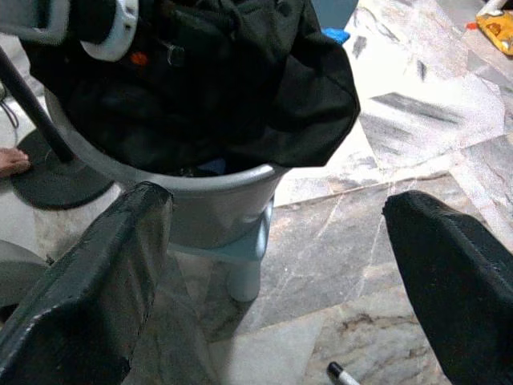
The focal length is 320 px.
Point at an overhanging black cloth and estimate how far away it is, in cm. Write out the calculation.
Location: (305, 95)
Edge pixels: (52, 91), (352, 79)
Size in the image = √((352 − 52)² + (91 − 79)²) = 300 px
Real size ≈ 29.2 cm
Distance = focal length × real size ÷ size in the image = 320 × 29.2 ÷ 300 = 31.1 cm
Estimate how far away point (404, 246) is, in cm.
9.1
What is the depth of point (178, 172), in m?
0.31
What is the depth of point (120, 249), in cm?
6.6
